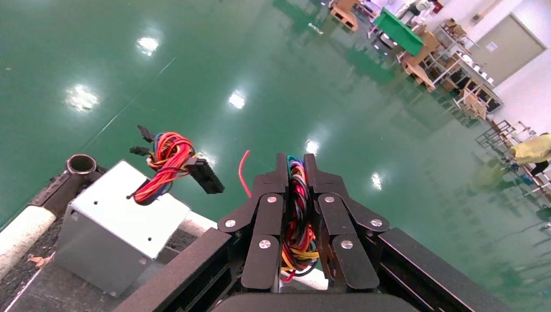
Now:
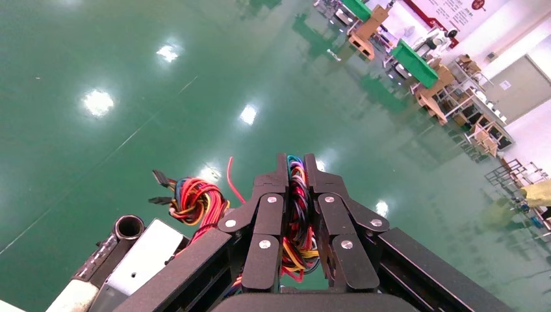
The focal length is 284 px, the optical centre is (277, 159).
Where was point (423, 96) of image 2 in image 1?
[410, 64]
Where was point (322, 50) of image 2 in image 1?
[305, 25]
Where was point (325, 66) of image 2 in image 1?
[309, 42]
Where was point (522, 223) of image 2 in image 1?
[512, 182]
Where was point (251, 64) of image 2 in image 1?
[231, 44]
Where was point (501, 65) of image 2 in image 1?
[487, 27]
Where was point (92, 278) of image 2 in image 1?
[46, 203]
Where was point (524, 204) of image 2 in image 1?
[514, 163]
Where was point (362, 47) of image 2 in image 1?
[344, 18]
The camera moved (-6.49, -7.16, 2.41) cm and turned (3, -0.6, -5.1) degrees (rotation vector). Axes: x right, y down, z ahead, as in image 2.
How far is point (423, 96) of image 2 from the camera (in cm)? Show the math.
Match in image 1: (410, 64)
Lens distortion: small
With the camera's turn undone = (410, 64) rotated by (-3, 0.6, 5.1) degrees = (419, 92)
Parallax in x = 419 - 423 = -4 px, too small to triangulate
Depth ≈ 523.5 cm
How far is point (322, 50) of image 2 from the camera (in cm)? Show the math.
Match in image 1: (305, 25)
Lens distortion: small
With the camera's turn undone = (305, 25) rotated by (-3, 0.6, 5.1) degrees = (318, 46)
Parallax in x = 318 - 322 = -4 px, too small to triangulate
Depth ≈ 366.9 cm
